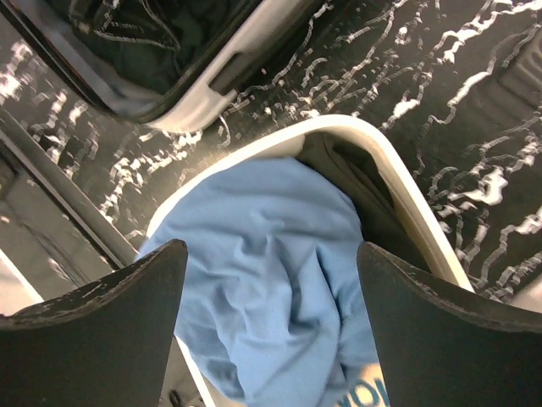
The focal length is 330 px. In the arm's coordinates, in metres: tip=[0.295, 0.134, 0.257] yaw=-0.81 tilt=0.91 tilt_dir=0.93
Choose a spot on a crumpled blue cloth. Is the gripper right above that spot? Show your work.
Crumpled blue cloth: pixel (279, 331)
Going straight down, the gripper lands at: (304, 234)
Offset right in the picture: about -0.018 m
Offset up in the picture: about -0.073 m
Picture right, in the arm's axes = (cos(yaw), sin(yaw)) = (cos(-0.81), sin(-0.81)) = (0.689, -0.724)
Picture up, in the arm's axes = (-sin(yaw), cos(yaw)) = (0.724, 0.689)
Move = offset right * picture right + offset up * picture up = -0.018 * (0.689, -0.724) + (-0.073) * (0.724, 0.689) = (-0.065, -0.037) m
New position = tip + move = (0.295, 0.134) + (-0.065, -0.037) = (0.230, 0.097) m
Distance to move = sqrt((-0.065)^2 + (-0.037)^2) = 0.075 m
Lined up (within 0.02 m)? 0.075 >= 0.02, so no
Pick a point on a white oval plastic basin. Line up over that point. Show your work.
White oval plastic basin: pixel (406, 195)
Going straight down, the gripper lands at: (304, 234)
Offset right in the picture: about 0.086 m
Offset up in the picture: about 0.033 m
Picture right, in the arm's axes = (cos(yaw), sin(yaw)) = (cos(-0.81), sin(-0.81)) = (0.689, -0.724)
Picture up, in the arm's axes = (-sin(yaw), cos(yaw)) = (0.724, 0.689)
Move = offset right * picture right + offset up * picture up = 0.086 * (0.689, -0.724) + 0.033 * (0.724, 0.689) = (0.083, -0.040) m
New position = tip + move = (0.295, 0.134) + (0.083, -0.040) = (0.378, 0.094) m
Distance to move = sqrt(0.083^2 + (-0.040)^2) = 0.092 m
Lined up to begin with (within 0.02 m)? 0.092 >= 0.02, so no
